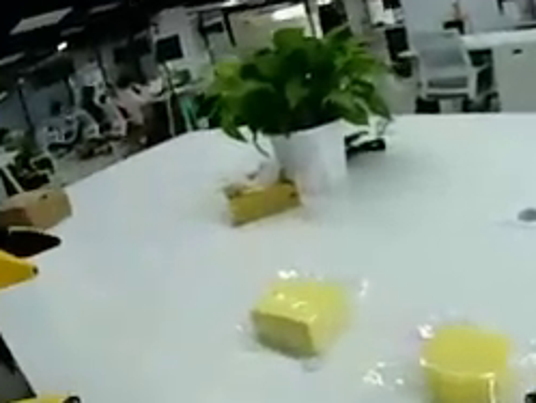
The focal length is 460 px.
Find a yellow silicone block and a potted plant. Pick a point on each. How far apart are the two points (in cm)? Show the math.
Yellow silicone block: pixel (302, 315), depth ≈ 45.6 cm
Potted plant: pixel (291, 91), depth ≈ 76.8 cm
Offset across the image ≈ 30.6 cm
Depth offset = 76.8 − 45.6 = 31.2 cm
Distance = √(offset across the image² + depth offset²) = √(30.6² + 31.2²) = 43.7 cm
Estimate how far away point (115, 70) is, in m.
5.673
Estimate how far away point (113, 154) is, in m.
5.299
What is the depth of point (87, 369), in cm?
50.2
